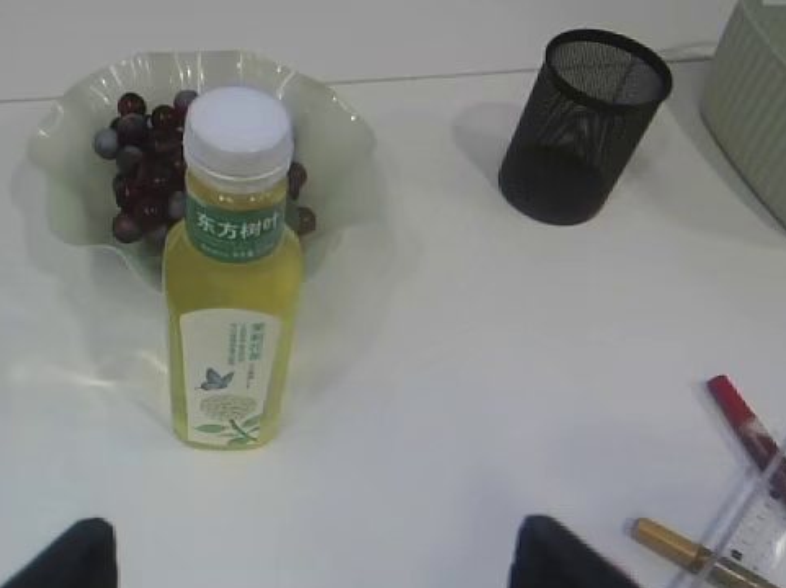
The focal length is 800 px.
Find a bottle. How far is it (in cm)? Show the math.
Position in the image: (231, 271)
Endpoints: (164, 267), (303, 267)
Size in pixels = 303 − 164 = 139 px
Actual size ≈ 6.0 cm
Depth = focal length × actual size / size in pixels = 800 × 6.0 / 139 = 34.5 cm
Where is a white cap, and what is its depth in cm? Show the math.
Position in the image: (239, 126)
Endpoints: (186, 129), (291, 140)
Size in pixels = √((291 − 186)² + (140 − 129)²) = 106 px
Actual size ≈ 3.9 cm
Depth = focal length × actual size / size in pixels = 800 × 3.9 / 106 = 29.4 cm
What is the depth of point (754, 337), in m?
0.53
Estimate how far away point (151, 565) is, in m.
0.41
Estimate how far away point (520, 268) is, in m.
0.55
